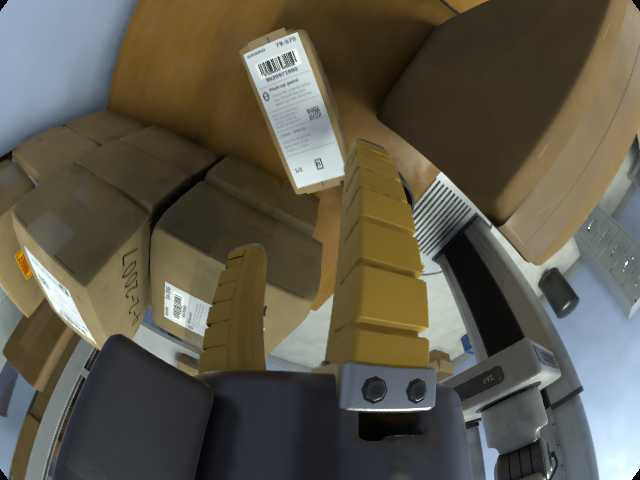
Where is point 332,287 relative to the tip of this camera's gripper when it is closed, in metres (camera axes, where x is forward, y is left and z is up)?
(0.321, -0.019, -0.092)

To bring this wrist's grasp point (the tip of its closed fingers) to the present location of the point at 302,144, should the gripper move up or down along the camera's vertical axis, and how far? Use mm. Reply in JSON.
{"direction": "up", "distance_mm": 63}

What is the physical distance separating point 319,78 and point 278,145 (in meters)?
0.052

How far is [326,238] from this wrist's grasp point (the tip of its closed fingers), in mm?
253

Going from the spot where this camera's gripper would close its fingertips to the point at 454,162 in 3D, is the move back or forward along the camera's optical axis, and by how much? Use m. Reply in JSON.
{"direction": "back", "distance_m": 0.055}

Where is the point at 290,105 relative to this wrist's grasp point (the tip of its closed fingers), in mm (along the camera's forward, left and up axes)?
(-11, 24, 85)

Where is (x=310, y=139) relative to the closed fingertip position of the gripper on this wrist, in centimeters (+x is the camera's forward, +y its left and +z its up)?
(0.2, 1.2, 6.6)

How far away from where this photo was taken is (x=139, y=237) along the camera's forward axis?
0.172m

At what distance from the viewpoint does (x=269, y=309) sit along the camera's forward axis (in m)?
0.216

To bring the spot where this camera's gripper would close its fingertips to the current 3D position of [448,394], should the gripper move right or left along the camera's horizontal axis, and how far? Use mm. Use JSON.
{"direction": "right", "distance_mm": 23}

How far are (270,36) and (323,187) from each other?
0.109 metres

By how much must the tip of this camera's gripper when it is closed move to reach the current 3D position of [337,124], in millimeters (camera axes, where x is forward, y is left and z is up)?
(-4, -5, 75)

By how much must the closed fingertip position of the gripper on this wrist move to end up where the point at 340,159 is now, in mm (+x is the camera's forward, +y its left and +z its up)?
(8, -8, 54)

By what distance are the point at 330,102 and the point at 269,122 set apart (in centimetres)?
4.1

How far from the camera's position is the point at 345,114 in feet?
0.909

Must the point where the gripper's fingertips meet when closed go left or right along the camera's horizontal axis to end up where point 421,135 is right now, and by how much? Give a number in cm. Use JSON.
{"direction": "right", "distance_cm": 5.6}

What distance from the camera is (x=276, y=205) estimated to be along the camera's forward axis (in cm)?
27.1

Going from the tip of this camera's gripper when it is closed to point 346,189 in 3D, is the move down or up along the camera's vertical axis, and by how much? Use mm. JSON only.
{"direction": "up", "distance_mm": 20}

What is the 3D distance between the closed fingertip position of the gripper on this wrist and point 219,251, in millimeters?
106

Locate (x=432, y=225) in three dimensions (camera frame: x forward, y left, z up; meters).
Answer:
(0.876, -0.450, 0.058)
